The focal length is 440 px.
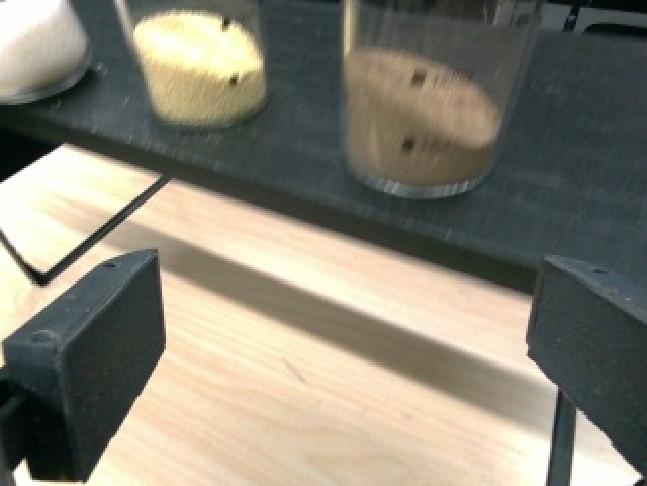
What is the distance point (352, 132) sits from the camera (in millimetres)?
155

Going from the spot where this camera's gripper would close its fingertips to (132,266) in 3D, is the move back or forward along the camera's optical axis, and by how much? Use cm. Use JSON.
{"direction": "back", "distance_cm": 2.9}

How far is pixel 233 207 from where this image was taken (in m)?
0.49

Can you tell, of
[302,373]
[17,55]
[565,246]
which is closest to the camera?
[565,246]

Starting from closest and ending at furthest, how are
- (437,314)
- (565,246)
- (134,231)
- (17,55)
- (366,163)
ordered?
(565,246) → (366,163) → (17,55) → (437,314) → (134,231)

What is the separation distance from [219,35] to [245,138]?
41 mm

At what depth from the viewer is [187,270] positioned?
0.42 m

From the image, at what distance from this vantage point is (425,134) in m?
0.14

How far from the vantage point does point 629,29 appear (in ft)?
4.56

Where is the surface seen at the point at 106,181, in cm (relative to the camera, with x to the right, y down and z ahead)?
(-26.8, -7.6, 53.0)

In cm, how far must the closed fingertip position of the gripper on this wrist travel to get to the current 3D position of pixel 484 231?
5.5

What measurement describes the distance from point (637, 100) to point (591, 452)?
23.4 cm

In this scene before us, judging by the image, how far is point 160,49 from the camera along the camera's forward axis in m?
0.17

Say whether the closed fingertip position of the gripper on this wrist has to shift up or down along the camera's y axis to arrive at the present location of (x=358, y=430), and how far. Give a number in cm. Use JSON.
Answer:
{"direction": "down", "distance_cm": 12.7}

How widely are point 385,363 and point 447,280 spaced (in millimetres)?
108

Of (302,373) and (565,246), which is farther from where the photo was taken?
(302,373)

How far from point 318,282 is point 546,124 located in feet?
0.86

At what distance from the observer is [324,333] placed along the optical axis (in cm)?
37.3

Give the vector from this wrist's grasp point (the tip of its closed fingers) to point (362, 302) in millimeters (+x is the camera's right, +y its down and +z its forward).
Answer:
(31, 47, 282)

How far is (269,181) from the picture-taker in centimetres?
16.3

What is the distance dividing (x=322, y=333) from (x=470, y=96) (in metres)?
0.27

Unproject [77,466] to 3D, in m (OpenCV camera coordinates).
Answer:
(-0.037, 0.033, 0.063)

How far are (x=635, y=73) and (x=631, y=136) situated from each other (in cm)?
6.3

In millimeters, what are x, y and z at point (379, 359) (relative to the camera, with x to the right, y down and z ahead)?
(44, 93, 355)

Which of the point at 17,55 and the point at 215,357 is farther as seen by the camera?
the point at 215,357

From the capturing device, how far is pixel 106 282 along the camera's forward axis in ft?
0.25

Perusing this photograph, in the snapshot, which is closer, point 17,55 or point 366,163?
point 366,163
